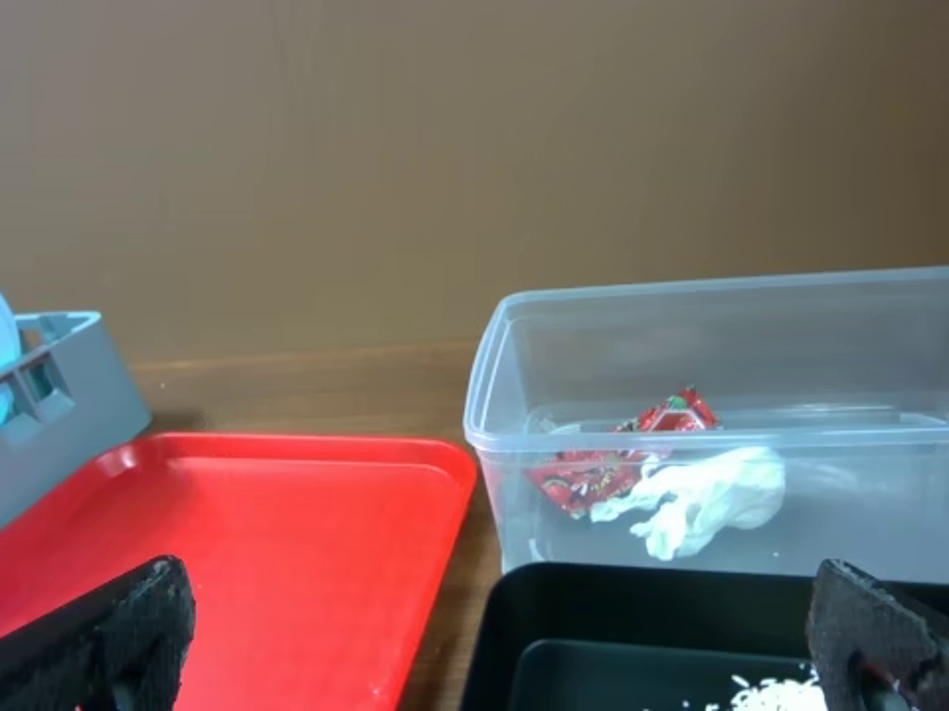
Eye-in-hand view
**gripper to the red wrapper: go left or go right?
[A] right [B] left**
A

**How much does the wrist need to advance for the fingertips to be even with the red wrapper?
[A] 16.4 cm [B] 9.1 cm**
A

